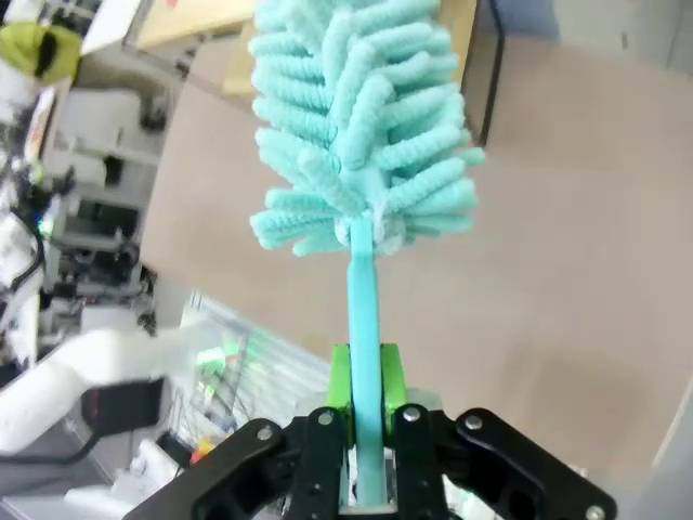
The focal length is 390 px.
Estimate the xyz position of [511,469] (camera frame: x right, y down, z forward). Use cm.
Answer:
(3.9, 4.9, 8.1)

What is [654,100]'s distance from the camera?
0.405 meters

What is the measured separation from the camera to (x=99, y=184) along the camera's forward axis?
2.640m

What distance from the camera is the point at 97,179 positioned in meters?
2.651

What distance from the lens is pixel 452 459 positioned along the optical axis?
0.096m

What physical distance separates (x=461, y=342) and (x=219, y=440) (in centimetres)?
73.0

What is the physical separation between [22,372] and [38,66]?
1735mm

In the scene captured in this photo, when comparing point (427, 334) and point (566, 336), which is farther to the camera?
point (427, 334)

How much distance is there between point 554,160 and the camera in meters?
0.484

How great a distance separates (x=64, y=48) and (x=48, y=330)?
1.602 metres

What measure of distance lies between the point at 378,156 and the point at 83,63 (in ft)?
7.890

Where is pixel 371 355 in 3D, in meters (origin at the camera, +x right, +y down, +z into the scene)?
(0.007, 0.029, 0.123)

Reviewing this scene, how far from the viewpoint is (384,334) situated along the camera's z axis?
59.4cm

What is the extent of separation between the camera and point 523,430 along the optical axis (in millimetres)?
485

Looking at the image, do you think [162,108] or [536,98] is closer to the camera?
[536,98]

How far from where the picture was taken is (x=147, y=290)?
7.434 ft

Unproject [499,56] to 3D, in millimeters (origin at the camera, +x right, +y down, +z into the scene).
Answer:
(231, -326, 520)

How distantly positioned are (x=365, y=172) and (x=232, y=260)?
26.33 inches

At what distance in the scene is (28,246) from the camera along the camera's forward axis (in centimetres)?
67.5

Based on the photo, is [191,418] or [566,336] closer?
[566,336]

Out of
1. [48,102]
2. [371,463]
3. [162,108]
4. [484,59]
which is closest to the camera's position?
[371,463]

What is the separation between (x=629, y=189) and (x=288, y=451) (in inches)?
21.27

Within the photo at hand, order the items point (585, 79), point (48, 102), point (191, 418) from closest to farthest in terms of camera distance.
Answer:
point (585, 79), point (191, 418), point (48, 102)
